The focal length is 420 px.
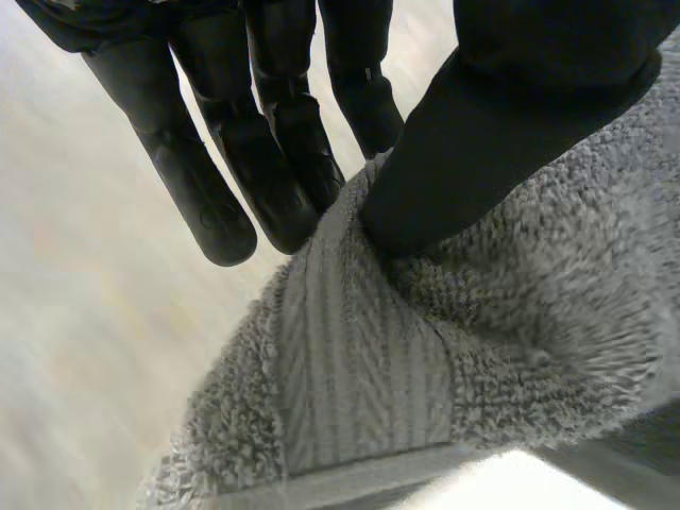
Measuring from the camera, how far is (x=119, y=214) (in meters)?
0.558

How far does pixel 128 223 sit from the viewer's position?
21.99 inches

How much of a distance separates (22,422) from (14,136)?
36.6cm

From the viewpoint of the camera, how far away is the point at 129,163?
567 millimetres

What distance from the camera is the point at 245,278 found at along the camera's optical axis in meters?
0.580

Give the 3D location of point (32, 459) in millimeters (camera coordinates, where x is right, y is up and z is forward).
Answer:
(-378, -246, 506)

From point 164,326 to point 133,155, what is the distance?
0.238 meters

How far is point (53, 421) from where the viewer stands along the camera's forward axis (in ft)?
1.690

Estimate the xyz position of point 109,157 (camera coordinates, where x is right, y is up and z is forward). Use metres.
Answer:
(-0.314, 0.137, 0.563)

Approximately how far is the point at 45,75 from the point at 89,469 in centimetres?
52.0

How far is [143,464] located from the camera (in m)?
0.529

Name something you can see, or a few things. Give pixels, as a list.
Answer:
- towel [425, 352]

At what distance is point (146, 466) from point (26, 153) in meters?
0.438

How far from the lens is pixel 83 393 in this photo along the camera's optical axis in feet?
1.723

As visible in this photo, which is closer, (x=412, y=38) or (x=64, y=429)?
(x=64, y=429)

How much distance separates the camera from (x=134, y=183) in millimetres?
565
